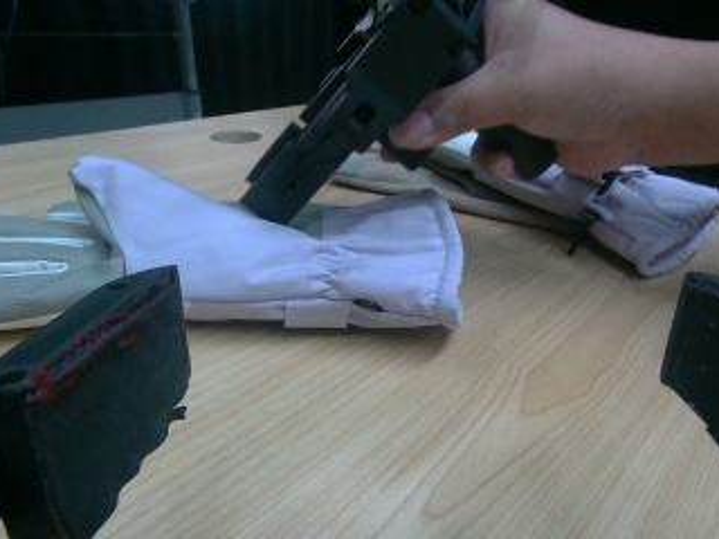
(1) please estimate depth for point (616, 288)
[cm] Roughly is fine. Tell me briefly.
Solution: Relative to the camera, point (616, 288) sits at a depth of 26 centimeters.
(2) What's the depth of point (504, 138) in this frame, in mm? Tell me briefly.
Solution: Along the camera's viewing axis, point (504, 138) is 230 millimeters out.
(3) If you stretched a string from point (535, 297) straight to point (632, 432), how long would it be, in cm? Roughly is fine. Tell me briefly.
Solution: Point (632, 432) lies at a distance from point (535, 297) of about 9 centimeters.
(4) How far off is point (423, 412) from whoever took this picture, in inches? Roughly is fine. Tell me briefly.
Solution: The estimated depth of point (423, 412) from the camera is 7 inches.
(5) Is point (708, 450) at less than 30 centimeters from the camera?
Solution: Yes.
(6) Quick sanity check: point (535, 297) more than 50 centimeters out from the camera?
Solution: No.
